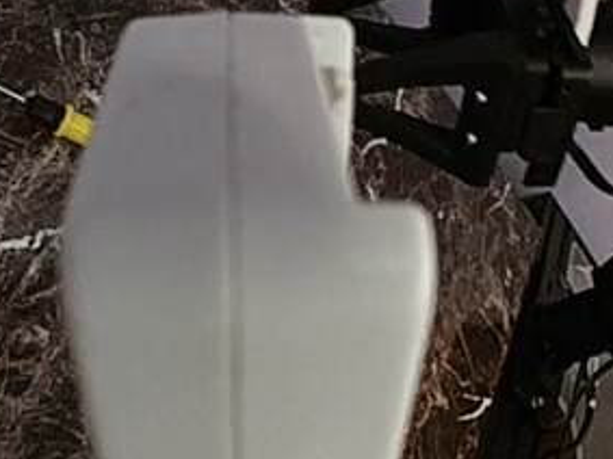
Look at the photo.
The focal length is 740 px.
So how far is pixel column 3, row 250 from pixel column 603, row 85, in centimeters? 28.5cm
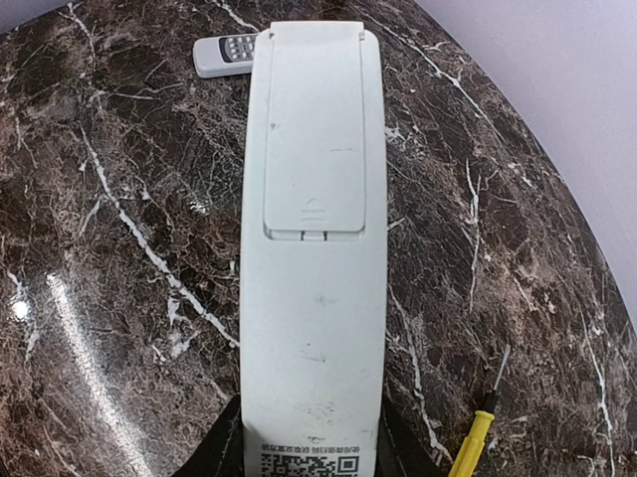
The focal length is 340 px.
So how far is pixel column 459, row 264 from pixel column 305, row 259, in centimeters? 26.4cm
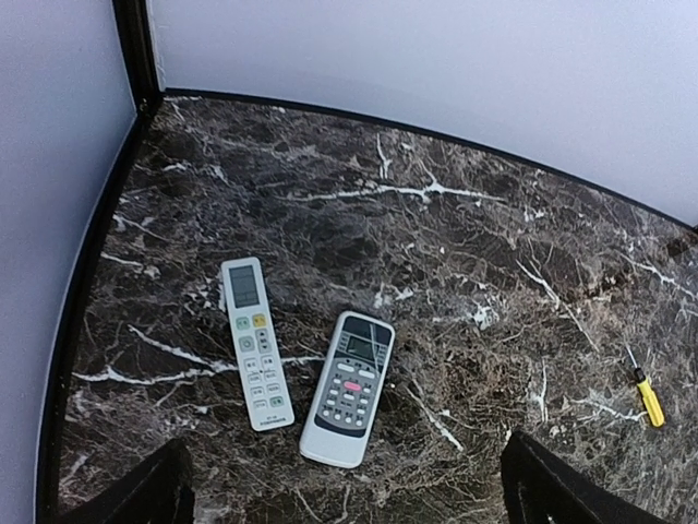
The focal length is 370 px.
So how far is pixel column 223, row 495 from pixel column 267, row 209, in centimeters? 27.4cm
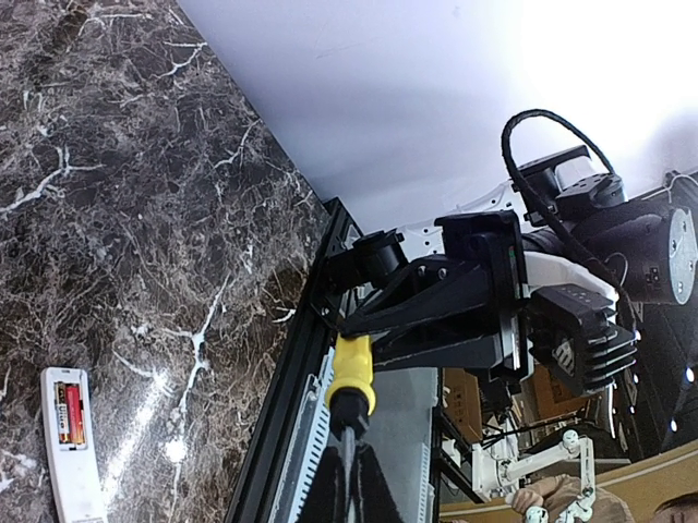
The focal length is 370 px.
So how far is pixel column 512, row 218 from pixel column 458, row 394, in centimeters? 220.0cm
